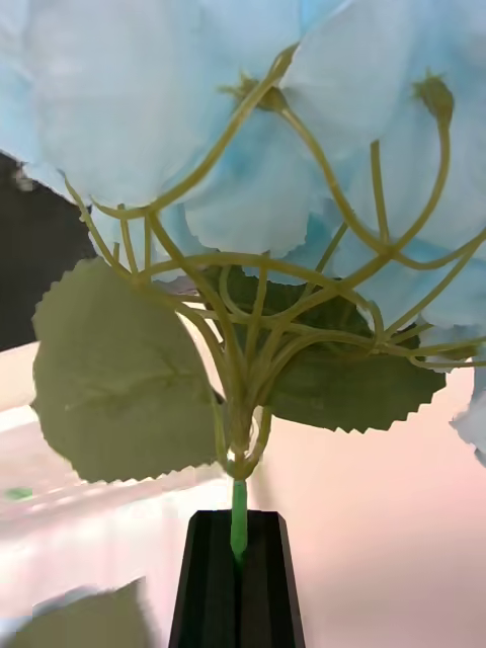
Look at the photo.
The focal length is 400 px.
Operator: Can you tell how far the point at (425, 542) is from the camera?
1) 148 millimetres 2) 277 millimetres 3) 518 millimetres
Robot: 2
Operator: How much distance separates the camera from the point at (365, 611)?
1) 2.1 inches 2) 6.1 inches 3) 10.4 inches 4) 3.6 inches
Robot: 3
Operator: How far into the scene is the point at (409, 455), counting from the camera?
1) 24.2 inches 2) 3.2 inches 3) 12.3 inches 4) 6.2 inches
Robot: 3
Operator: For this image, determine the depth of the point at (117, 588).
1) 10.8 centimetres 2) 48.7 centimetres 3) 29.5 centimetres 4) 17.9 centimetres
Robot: 3
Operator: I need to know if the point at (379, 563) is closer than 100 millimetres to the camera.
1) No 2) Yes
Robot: 1
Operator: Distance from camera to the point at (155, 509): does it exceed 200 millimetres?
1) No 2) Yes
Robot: 2
